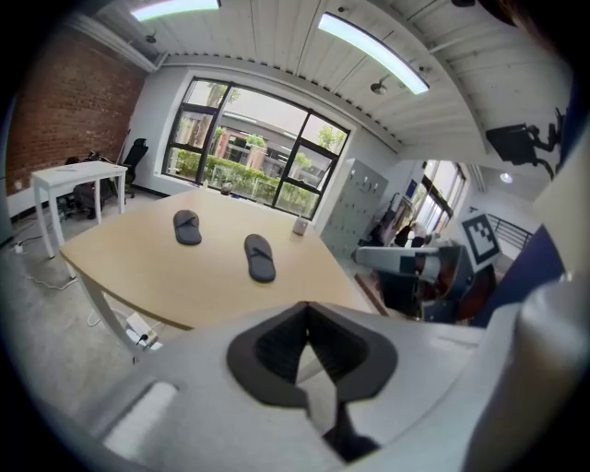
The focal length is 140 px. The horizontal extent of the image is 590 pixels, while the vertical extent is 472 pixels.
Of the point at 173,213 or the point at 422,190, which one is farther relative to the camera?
the point at 422,190

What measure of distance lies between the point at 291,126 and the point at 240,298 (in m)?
2.94

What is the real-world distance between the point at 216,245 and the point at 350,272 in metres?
2.31

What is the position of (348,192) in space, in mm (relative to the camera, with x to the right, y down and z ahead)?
(830, -686, 2213)

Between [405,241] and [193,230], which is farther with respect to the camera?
[405,241]

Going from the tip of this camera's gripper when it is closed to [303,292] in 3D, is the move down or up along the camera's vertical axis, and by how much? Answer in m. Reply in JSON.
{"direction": "down", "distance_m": 0.127}

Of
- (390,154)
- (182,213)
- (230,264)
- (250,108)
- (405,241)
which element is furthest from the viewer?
(405,241)

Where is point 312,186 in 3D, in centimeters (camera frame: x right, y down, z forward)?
(29.5, -96.6, 279.9)

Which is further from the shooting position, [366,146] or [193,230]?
[366,146]

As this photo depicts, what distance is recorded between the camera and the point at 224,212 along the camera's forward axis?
0.72 metres

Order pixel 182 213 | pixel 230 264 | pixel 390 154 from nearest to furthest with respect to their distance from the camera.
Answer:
pixel 230 264, pixel 182 213, pixel 390 154

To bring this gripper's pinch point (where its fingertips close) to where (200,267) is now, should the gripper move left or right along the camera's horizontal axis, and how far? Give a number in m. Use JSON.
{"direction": "left", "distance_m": 0.268}

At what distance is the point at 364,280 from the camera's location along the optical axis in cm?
198.1

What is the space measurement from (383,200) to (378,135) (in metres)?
1.40

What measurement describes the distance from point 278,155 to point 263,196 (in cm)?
88.3

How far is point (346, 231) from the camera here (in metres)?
2.50

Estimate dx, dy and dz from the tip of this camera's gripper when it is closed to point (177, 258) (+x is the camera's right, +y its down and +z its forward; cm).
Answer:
(-33.5, 1.7, 18.9)

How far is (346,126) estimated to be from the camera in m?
2.27

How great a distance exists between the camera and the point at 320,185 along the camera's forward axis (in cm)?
281.0

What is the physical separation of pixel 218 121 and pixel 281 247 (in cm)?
284.3

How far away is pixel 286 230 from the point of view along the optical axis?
0.83 meters

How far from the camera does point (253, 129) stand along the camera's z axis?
2.17 meters

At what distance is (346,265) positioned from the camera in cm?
251.7

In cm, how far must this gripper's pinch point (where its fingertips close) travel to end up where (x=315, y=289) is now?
35.1

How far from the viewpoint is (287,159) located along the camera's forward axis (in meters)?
2.49

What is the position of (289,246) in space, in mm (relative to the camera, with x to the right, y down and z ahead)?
(-47, 66, 652)

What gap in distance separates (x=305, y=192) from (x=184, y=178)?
2558 mm
